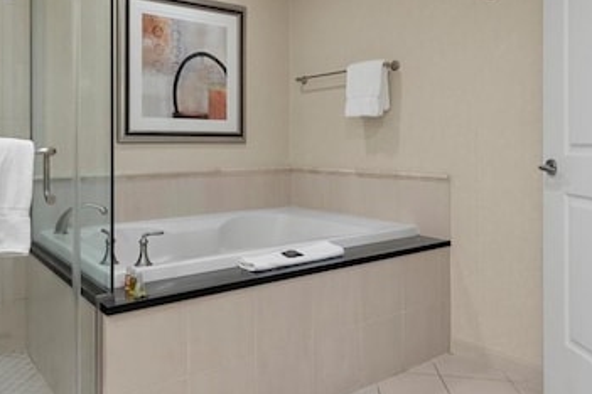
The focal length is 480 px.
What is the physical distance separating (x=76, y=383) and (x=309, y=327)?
0.91 meters

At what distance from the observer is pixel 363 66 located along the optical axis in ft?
9.25

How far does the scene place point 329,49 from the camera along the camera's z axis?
10.4ft

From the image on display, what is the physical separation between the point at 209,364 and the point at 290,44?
238 centimetres

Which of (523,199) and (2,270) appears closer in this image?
(2,270)

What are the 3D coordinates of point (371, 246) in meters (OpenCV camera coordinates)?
(0.33, 0.22, 2.45)

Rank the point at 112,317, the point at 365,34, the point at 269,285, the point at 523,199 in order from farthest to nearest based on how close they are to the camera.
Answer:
the point at 365,34
the point at 523,199
the point at 269,285
the point at 112,317

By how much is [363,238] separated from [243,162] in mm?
1062

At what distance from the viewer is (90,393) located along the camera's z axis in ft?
5.01

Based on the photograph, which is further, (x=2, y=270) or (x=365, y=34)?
(x=365, y=34)

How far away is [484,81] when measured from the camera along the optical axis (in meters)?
2.49

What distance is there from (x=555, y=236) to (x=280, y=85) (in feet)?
6.22

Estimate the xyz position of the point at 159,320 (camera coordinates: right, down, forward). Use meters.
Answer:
(-0.45, 0.40, 1.58)

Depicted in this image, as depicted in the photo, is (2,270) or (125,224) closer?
(2,270)

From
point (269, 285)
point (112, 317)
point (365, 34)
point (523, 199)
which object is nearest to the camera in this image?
point (112, 317)

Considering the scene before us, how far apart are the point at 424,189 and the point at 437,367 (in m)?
0.87

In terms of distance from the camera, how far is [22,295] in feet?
5.35

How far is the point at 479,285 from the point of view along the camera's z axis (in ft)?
8.57

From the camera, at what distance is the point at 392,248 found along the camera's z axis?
2450mm

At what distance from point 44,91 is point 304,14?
223 centimetres

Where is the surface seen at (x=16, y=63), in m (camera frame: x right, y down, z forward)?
(-0.96, -0.45, 1.47)

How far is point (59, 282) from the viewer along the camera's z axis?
160 cm

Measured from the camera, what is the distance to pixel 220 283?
1738mm
